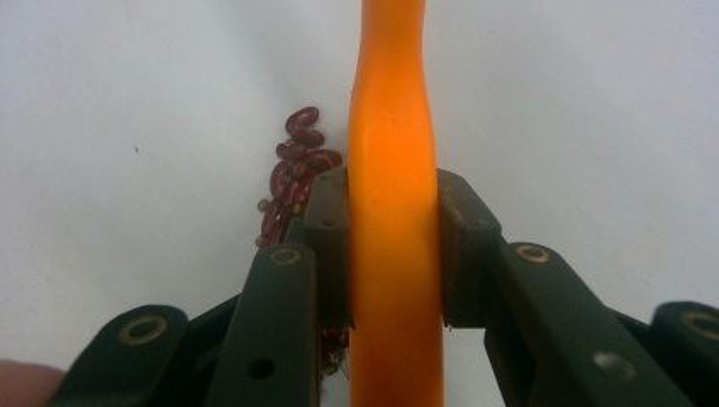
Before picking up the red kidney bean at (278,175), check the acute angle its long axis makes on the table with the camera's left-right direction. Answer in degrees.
83 deg.
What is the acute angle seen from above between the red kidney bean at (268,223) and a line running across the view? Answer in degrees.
65 deg.
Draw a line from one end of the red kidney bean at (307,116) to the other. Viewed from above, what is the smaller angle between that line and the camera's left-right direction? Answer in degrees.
28 deg.
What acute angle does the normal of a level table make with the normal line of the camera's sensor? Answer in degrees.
8 deg.
